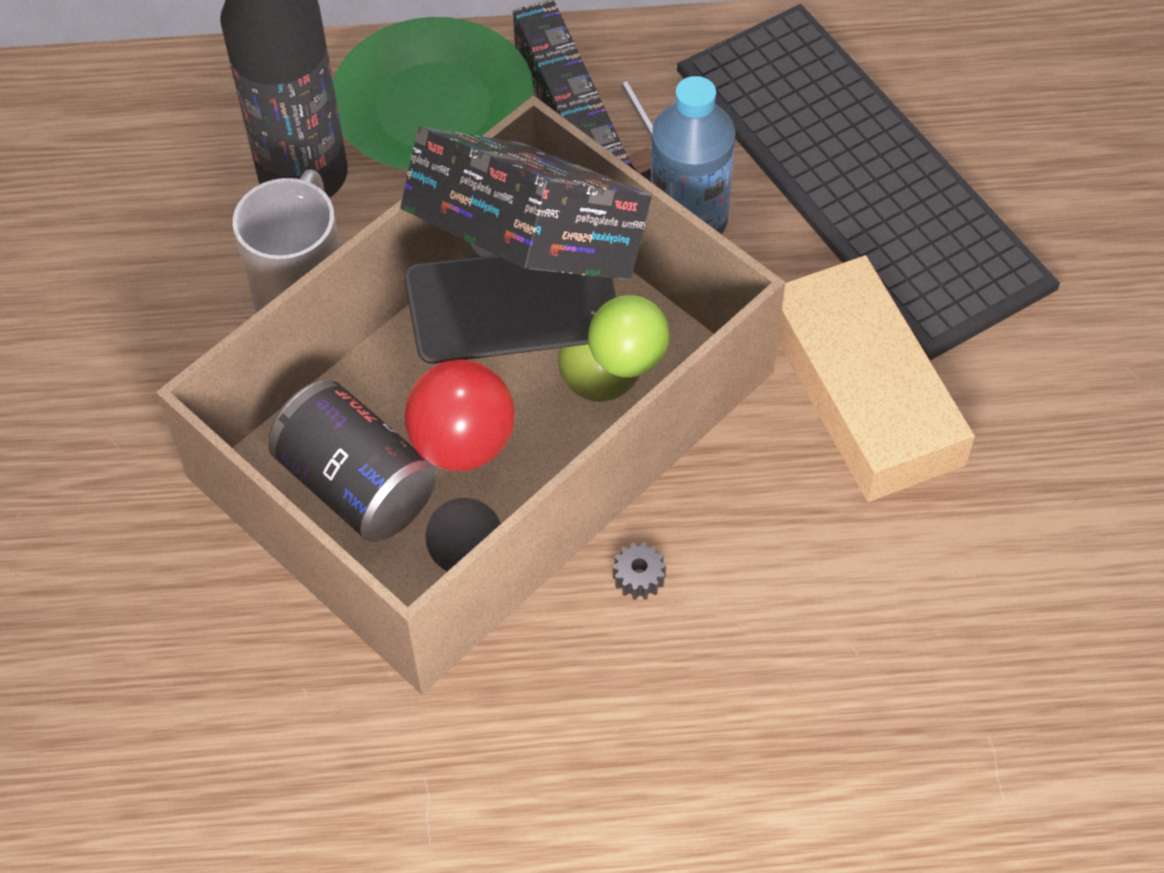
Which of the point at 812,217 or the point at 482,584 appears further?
the point at 812,217

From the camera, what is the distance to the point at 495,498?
148.2 centimetres

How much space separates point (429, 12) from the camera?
2.063 metres

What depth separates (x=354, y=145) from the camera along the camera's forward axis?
1639 millimetres

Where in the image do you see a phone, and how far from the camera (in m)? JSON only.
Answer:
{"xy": [499, 307], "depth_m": 1.449}

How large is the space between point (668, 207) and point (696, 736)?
0.395 meters

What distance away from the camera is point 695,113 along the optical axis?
4.885ft

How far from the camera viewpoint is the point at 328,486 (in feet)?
4.677

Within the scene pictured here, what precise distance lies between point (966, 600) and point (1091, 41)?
0.568 metres

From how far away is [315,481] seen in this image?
1.433m

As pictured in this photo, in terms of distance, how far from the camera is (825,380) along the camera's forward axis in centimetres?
148.3

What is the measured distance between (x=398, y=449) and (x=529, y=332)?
5.13 inches

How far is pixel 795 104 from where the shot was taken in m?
1.662

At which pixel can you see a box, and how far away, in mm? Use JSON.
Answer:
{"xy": [525, 204], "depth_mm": 1349}

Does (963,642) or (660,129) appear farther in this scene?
(660,129)

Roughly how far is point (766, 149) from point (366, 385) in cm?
39.3

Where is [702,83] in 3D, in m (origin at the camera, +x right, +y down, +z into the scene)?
(0.092, -0.268, 1.494)

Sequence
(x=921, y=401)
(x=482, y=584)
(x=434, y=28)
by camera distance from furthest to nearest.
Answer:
(x=434, y=28)
(x=921, y=401)
(x=482, y=584)

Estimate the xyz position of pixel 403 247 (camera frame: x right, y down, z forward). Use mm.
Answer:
(-138, -145, 1515)
